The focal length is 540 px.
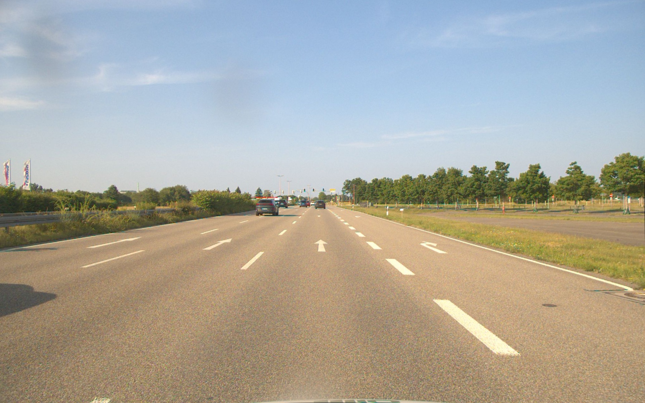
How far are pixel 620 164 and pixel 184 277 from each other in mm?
66174

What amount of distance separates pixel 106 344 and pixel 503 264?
33.2 ft

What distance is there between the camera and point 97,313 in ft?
23.8

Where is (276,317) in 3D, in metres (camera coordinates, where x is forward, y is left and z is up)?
(7.11, 0.68, -1.49)

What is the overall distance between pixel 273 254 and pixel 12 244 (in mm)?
8240

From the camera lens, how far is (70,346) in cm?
567

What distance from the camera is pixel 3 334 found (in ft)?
20.1

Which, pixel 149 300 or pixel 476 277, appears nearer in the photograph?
pixel 149 300

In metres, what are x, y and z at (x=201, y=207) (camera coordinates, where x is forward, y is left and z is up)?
(47.86, 11.17, -0.74)

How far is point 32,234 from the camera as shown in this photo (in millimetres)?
19417

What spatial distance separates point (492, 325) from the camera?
22.2ft

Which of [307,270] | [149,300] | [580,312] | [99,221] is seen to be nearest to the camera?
[580,312]

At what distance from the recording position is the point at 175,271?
1155 centimetres

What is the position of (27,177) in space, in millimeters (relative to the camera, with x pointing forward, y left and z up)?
(72093, 39947, 2603)

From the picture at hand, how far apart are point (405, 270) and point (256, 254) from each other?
482 centimetres

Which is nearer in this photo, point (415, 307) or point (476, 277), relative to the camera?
point (415, 307)

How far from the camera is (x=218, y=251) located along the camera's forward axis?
16177mm

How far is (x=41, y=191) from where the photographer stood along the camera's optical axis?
57.0 metres

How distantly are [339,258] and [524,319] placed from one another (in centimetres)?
785

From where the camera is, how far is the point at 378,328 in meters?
6.53

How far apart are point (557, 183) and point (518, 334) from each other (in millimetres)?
76301

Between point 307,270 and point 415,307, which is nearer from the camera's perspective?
point 415,307

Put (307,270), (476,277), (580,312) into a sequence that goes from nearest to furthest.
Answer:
(580,312) → (476,277) → (307,270)
